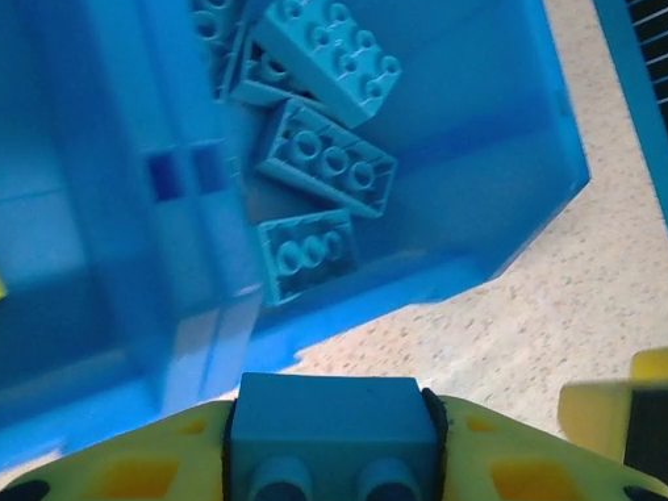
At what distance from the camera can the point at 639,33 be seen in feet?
1.51

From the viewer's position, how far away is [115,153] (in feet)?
0.41

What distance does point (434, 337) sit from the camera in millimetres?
296

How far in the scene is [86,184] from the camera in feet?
0.58

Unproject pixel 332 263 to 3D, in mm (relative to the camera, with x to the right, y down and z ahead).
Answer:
(-1, 6, 230)

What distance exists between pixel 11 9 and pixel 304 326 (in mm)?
170

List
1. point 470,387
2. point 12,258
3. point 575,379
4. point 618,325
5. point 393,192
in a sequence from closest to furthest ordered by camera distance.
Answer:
point 12,258, point 393,192, point 470,387, point 575,379, point 618,325

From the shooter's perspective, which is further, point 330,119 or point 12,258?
point 330,119

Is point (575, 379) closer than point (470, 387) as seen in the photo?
No

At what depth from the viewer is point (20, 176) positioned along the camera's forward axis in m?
0.19

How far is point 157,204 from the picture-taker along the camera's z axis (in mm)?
114

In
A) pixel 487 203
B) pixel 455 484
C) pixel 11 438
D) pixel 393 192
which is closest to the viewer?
pixel 455 484

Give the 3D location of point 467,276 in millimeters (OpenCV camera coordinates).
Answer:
(61, 12, 236)

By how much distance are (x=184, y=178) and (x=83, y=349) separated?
0.387 feet

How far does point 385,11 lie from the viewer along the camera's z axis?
0.25 meters

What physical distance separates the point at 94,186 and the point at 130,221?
4.7 cm

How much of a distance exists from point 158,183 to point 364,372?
0.600 ft

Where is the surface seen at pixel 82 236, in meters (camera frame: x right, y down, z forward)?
(-0.101, -0.006, 0.203)

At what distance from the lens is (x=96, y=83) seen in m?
0.12

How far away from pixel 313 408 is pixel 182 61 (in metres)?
0.09

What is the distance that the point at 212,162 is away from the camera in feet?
0.40

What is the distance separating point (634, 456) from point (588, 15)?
0.38 metres

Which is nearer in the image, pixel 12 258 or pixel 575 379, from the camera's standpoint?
pixel 12 258
